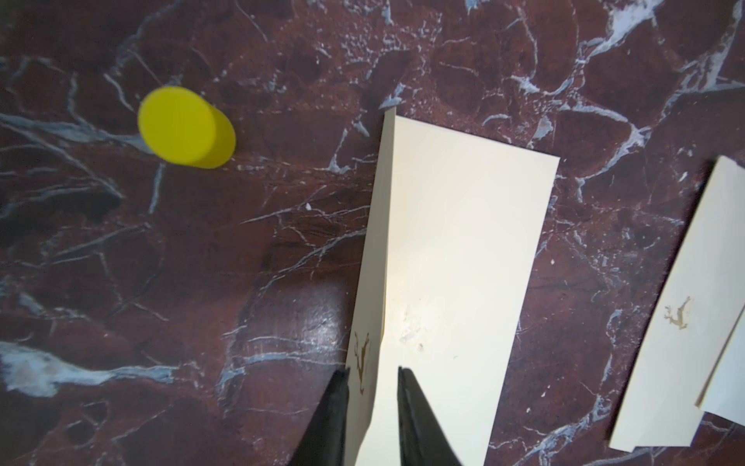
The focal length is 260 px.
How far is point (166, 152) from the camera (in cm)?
9.4
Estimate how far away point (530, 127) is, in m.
0.15
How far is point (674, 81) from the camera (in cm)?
16.9
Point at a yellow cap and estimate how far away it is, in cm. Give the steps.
Location: (186, 127)
Edges: (164, 160), (206, 101)
Size in pixels = √((206 - 164)² + (160 - 101)²) = 72 px
Actual size ≈ 2.5 cm
Depth = focal length · actual size / size in pixels = 260 · 2.5 / 72 = 9.0 cm
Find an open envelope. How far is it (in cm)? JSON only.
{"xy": [455, 262], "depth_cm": 15.4}
